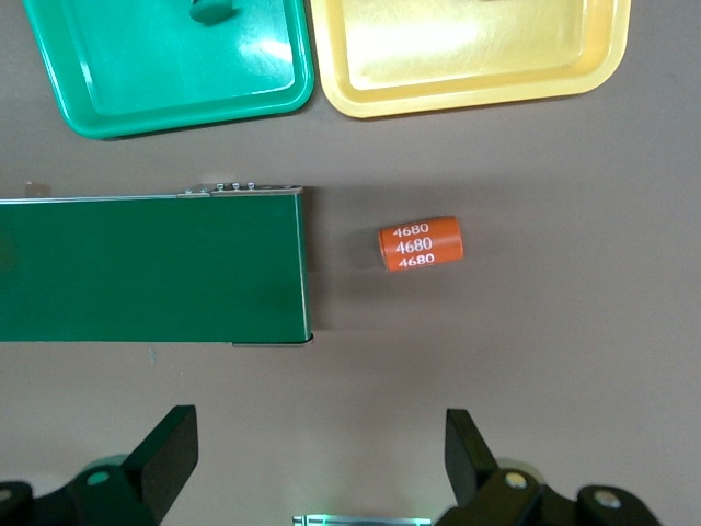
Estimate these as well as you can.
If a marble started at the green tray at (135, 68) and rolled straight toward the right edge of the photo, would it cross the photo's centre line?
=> yes
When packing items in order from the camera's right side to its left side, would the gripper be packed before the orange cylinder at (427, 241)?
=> no
